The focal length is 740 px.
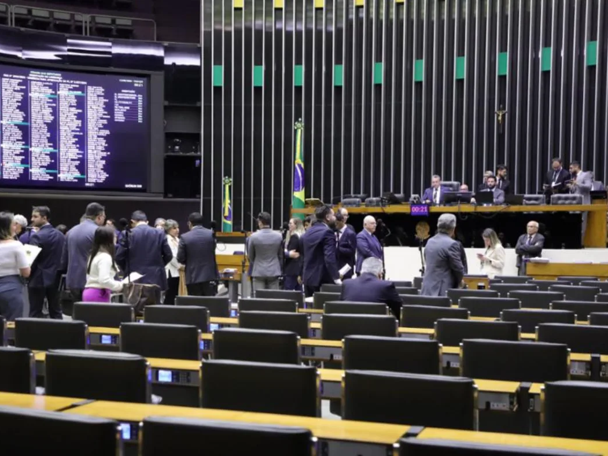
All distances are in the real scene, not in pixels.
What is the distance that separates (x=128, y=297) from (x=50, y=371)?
3457 mm

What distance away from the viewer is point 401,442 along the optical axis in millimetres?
1812

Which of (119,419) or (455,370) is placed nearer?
(119,419)

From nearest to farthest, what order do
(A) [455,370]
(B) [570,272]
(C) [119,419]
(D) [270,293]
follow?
(C) [119,419] < (A) [455,370] < (D) [270,293] < (B) [570,272]

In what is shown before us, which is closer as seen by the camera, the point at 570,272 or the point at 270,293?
the point at 270,293

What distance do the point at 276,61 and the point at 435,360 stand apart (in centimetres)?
1579

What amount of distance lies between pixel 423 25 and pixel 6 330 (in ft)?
49.7

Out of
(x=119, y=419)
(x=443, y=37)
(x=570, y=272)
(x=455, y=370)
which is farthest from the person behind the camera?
(x=443, y=37)

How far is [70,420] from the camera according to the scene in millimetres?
1937

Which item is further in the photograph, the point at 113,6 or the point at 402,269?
the point at 113,6

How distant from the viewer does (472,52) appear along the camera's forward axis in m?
17.3

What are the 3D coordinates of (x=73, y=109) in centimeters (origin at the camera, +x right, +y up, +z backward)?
(-467, 241, -1482)

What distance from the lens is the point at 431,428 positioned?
2.41 metres

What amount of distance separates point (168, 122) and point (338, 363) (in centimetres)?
1438

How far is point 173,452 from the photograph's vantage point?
75.6 inches

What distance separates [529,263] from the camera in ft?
35.6

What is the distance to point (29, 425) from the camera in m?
1.99

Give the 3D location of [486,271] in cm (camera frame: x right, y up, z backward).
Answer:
(237, -56, -961)

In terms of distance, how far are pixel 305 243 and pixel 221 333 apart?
4.43 meters

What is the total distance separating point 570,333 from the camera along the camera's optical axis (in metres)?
4.31

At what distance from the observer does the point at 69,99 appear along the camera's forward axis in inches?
582

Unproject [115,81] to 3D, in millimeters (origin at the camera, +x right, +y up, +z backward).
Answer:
(-3983, 3085, -15442)

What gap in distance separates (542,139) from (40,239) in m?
12.5
